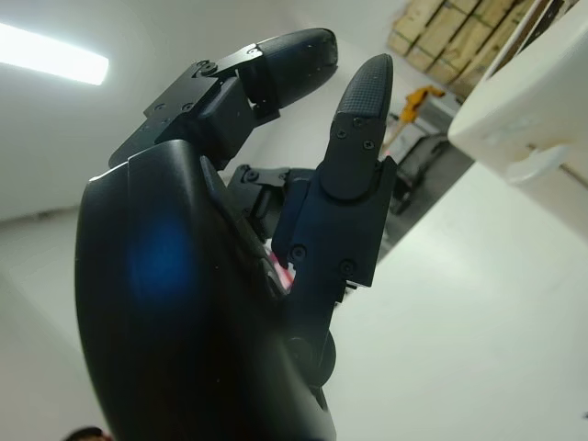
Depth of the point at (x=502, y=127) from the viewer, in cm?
about 15.7 centimetres
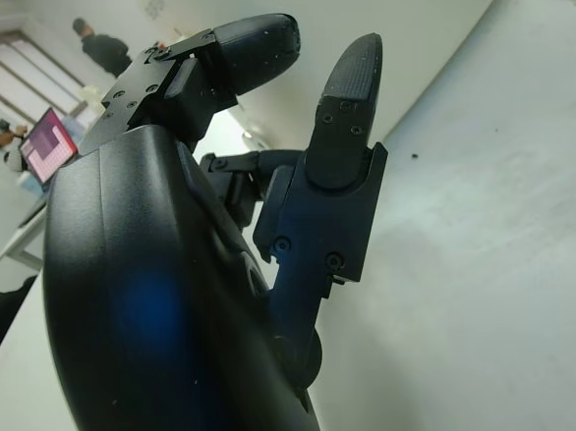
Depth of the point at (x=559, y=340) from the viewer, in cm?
about 7.4 centimetres
